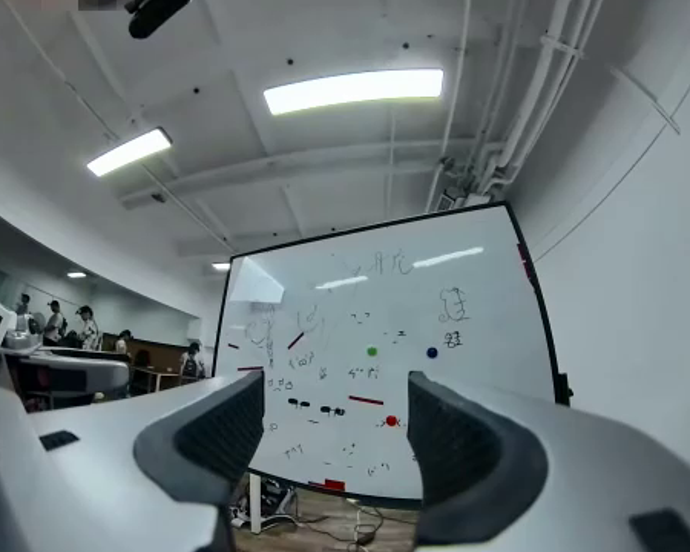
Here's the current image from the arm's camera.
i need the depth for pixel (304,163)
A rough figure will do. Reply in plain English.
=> Looking through the camera, pixel (304,163) is about 103 inches away.
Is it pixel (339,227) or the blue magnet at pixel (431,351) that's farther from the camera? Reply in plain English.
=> When pixel (339,227) and the blue magnet at pixel (431,351) are compared by camera distance, the farther is pixel (339,227).
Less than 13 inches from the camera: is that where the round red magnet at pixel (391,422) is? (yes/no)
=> No
